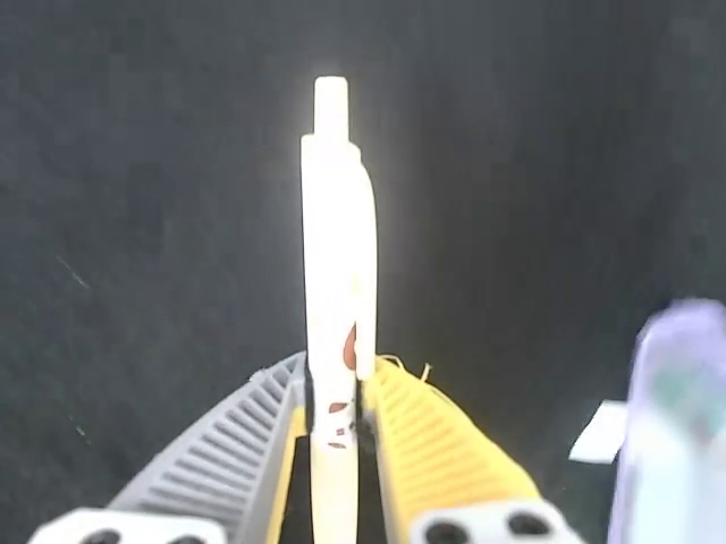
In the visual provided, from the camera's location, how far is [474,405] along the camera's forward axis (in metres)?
0.21

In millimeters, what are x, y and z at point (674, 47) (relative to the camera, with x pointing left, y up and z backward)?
(-117, 79, -186)

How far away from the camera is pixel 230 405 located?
106 millimetres

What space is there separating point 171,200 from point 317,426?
8.5 centimetres

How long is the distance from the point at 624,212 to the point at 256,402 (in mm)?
163

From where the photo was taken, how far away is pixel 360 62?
0.16 metres

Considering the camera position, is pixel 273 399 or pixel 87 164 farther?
pixel 87 164

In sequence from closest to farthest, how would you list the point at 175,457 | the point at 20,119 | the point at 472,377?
the point at 175,457
the point at 20,119
the point at 472,377

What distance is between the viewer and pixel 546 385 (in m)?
0.21

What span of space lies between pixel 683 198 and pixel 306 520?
7.65 inches

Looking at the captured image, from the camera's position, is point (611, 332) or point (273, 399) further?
point (611, 332)

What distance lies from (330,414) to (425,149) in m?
0.10

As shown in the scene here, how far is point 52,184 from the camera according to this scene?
0.15 meters

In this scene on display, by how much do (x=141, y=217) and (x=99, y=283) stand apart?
2.5 centimetres

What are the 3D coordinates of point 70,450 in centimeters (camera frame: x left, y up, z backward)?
(9.5, -6.3, -17.5)

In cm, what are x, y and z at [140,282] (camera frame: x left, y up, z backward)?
(6.7, -0.6, -16.6)

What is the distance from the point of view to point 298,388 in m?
0.12

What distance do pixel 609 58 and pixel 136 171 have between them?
0.537 feet

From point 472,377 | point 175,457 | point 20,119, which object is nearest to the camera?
point 175,457

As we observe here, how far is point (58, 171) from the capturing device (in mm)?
152

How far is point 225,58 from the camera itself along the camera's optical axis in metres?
0.15

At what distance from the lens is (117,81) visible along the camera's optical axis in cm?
14.9
